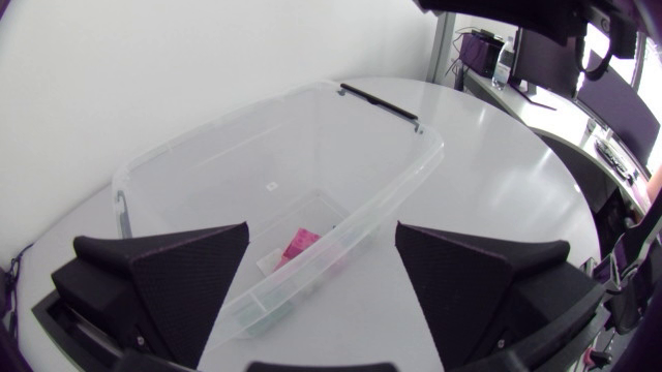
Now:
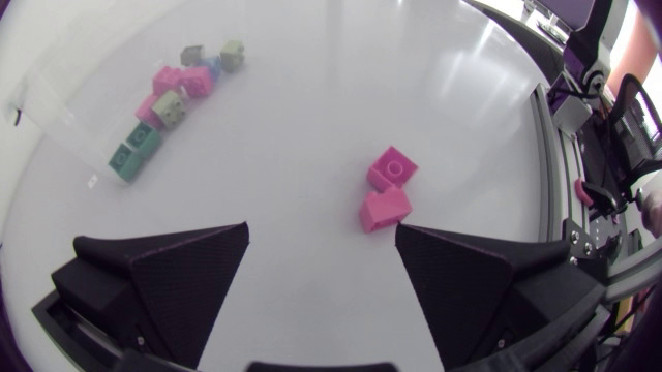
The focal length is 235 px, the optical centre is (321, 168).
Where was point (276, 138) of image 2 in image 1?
[401, 332]
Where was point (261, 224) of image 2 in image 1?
out of view
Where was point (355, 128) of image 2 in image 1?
hidden
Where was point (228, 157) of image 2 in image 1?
[360, 342]
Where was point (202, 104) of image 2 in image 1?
[334, 278]
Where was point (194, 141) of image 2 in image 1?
[328, 318]
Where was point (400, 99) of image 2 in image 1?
hidden
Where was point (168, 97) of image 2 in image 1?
hidden
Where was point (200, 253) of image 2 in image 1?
on the gripper
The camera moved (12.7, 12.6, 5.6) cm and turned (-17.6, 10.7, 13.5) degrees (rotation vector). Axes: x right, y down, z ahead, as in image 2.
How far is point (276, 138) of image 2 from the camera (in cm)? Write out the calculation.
Match in image 1: (401, 332)
Lens distortion: too large to triangulate
Depth by eye ≈ 22.5 cm
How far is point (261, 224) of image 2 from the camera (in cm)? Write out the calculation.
Match in image 1: out of view, so can't triangulate
Depth by eye ≈ 18.4 cm
